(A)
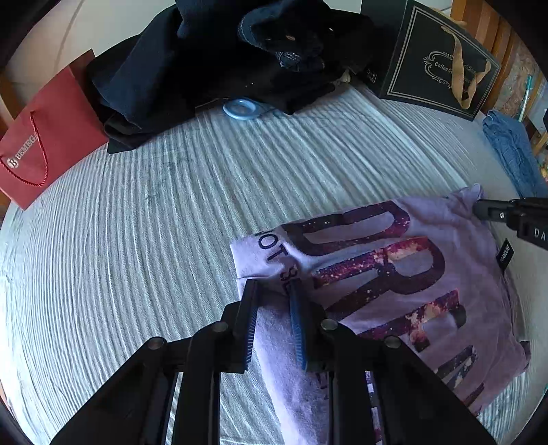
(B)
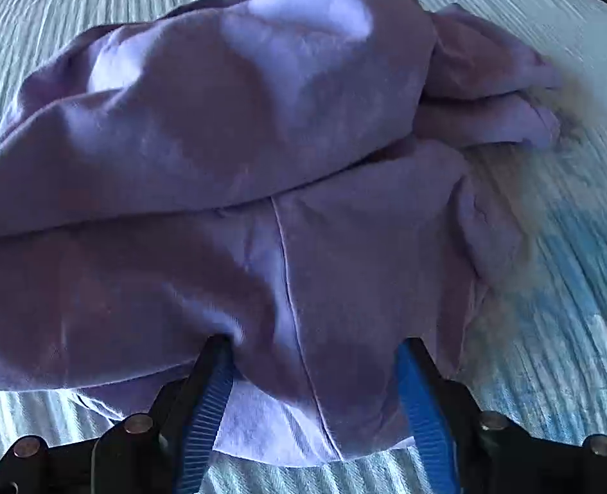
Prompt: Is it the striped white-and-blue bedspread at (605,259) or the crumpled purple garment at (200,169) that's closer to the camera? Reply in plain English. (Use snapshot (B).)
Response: The crumpled purple garment sits closer.

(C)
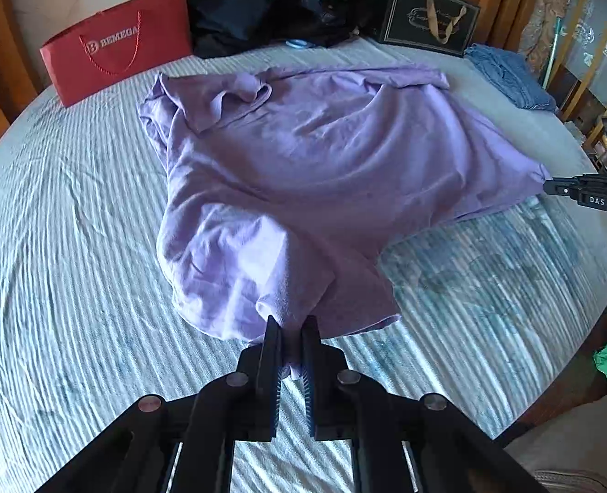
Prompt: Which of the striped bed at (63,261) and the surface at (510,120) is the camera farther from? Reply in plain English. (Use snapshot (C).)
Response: The surface at (510,120) is further away.

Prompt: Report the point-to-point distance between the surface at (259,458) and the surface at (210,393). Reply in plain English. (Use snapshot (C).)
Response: I'd say 142 millimeters.

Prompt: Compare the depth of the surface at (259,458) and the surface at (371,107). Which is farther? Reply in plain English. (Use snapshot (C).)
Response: That's the surface at (371,107).

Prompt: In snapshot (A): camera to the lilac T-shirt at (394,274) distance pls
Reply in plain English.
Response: Approximately 107 millimeters.

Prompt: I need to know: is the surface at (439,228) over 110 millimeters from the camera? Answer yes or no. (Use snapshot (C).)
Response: yes

